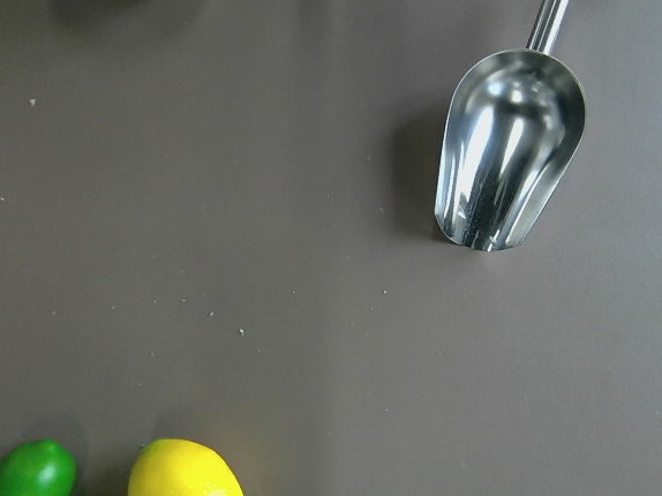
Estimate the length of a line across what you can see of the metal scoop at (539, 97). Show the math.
Physical span ≈ 8.8 cm
Endpoints: (459, 81), (584, 106)
Span in pixels = √((584 - 459)² + (106 - 81)²) = 127 px
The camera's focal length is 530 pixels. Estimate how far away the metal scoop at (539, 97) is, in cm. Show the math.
Distance = focal length × physical span / span in pixels = 530 × 8.8 / 127 = 36.7 cm
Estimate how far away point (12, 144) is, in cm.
43.0
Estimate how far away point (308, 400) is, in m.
0.397
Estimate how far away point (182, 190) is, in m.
0.421
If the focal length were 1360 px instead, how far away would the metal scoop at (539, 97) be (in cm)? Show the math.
Distance = focal length × physical span / span in pixels = 1360 × 8.8 / 127 = 94.2 cm
